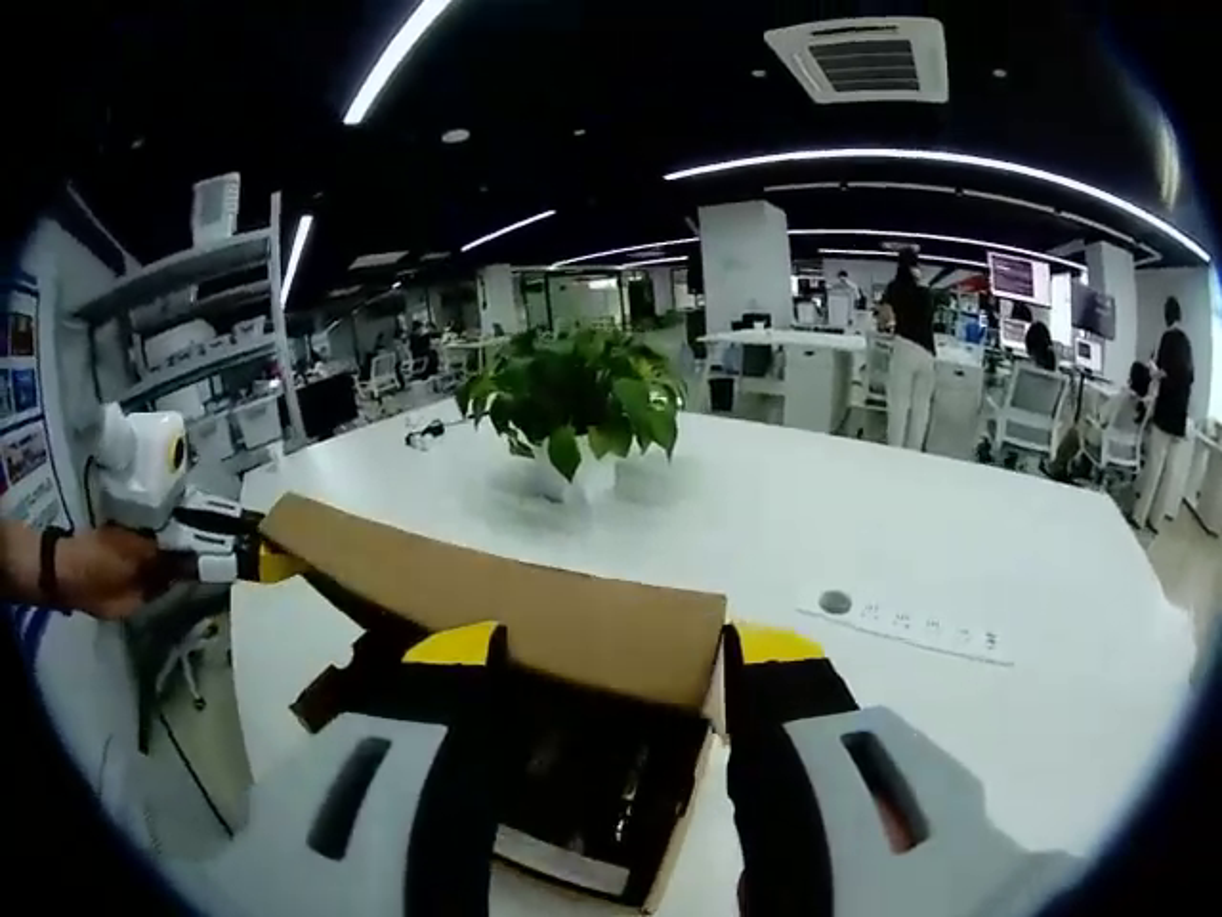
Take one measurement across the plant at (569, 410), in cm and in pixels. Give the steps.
Real span ≈ 20.1 cm
Edge pixels: (567, 335), (572, 477)
Span in the image = sqrt((572 - 567)^2 + (477 - 335)^2) = 142 px
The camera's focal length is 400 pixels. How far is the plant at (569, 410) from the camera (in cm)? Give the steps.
Depth = focal length * real span / span in the image = 400 * 20.1 / 142 = 56.6 cm
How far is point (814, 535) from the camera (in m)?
0.523
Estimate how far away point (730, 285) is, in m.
4.942
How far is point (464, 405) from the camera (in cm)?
62.3
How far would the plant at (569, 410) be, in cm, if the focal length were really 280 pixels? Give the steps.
Depth = focal length * real span / span in the image = 280 * 20.1 / 142 = 39.6 cm
